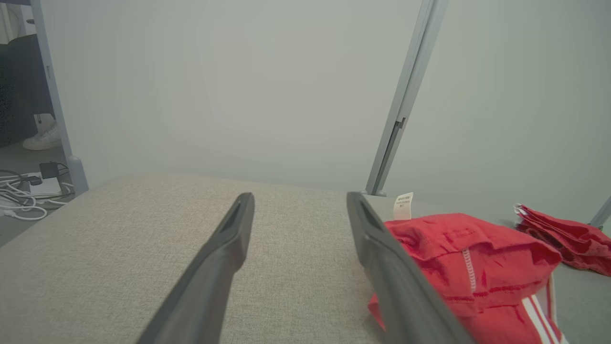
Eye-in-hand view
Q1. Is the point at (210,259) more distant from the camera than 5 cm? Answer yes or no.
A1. yes

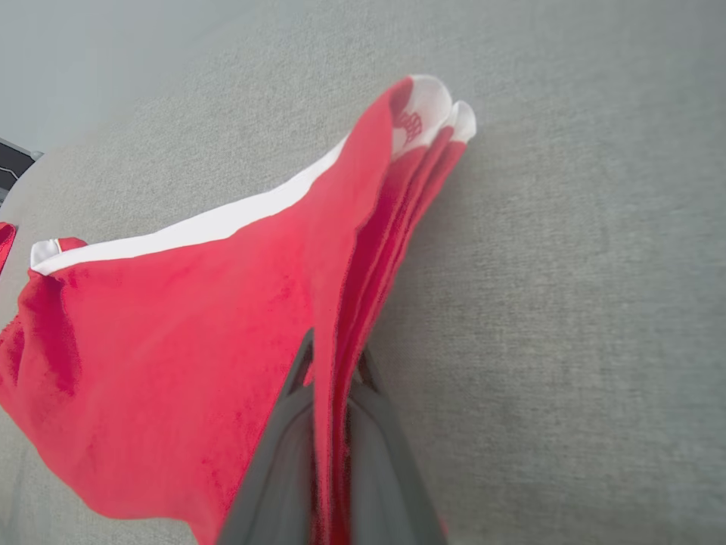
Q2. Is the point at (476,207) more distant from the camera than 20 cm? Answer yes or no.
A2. no

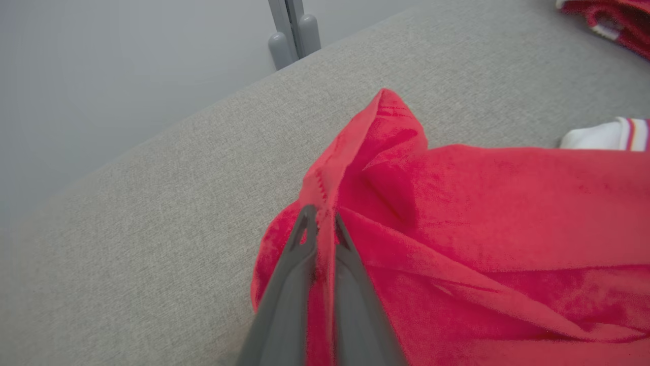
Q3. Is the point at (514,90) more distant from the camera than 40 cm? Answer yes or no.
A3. no

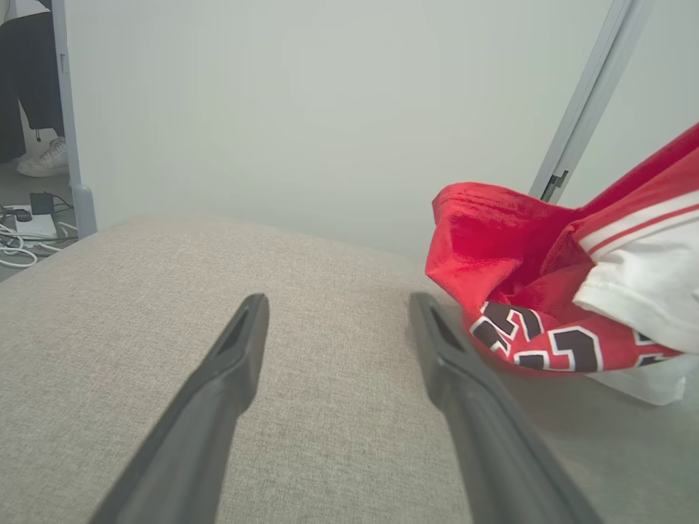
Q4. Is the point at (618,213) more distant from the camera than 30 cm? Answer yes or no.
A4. no

